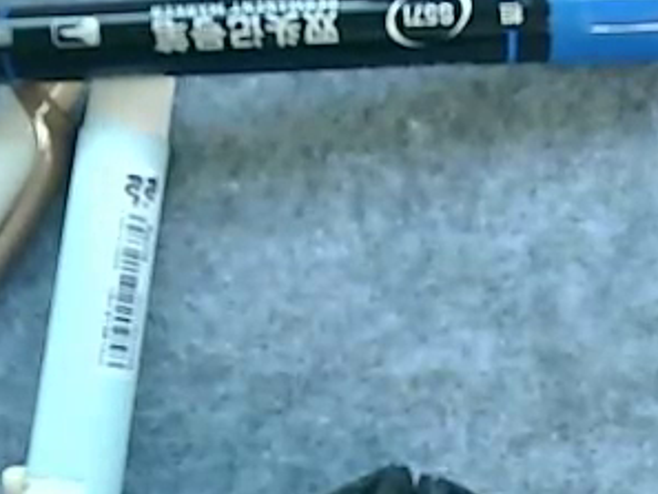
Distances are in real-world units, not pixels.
distance from point [417, 187] to point [187, 448] is roughly 5.0 centimeters
The 3D distance between point [444, 60] and point [523, 218] comes to 2.5 centimeters.
In this image, the depth of point [523, 218] is roughly 14.1 centimeters.
The depth of point [617, 302] is 13.5 centimeters.
The segment joining point [597, 182] and point [617, 302] has a length of 1.8 centimeters.
Relative to the camera, point [417, 187] sits at a depth of 14.5 centimeters.
